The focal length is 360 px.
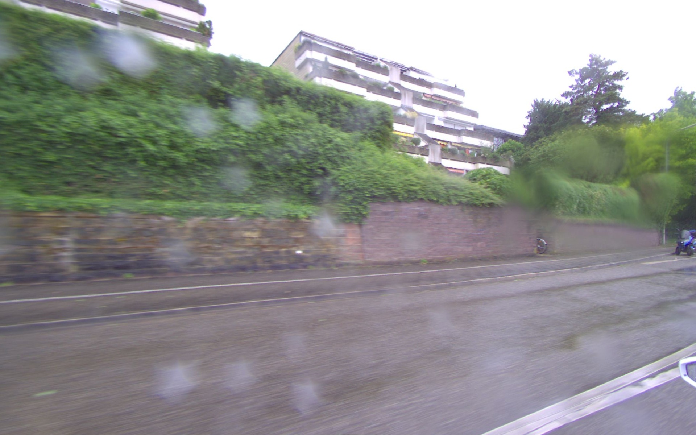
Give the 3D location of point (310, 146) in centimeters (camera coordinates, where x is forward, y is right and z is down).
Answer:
(1043, -118, -207)

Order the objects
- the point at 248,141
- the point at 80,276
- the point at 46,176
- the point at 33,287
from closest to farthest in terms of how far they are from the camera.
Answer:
the point at 33,287 → the point at 80,276 → the point at 46,176 → the point at 248,141

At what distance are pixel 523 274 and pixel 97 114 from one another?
36.6ft

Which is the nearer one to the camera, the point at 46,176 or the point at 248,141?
the point at 46,176

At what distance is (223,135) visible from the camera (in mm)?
9272

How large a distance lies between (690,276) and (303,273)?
10.8 metres

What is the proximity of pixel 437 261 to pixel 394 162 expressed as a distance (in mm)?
3314

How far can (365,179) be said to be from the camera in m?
10.6

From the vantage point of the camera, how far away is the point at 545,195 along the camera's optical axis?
16.9 metres

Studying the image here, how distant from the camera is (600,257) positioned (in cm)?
1372

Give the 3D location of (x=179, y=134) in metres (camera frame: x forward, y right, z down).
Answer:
(8.75, -4.21, -2.01)

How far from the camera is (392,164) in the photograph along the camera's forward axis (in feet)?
37.4

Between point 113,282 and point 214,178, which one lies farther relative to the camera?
point 214,178

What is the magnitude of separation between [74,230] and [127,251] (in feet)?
3.33

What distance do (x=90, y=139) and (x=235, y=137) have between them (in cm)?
311

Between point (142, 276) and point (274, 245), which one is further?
point (274, 245)

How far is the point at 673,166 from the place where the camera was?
30734 millimetres

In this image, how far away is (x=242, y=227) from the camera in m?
8.99

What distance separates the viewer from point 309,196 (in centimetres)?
1075

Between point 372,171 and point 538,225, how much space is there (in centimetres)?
1070

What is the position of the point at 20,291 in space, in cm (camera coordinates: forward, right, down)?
(643, -595, 123)

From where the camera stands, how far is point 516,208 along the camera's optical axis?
1849cm

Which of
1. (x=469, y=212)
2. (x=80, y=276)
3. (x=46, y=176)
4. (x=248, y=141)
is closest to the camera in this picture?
(x=80, y=276)
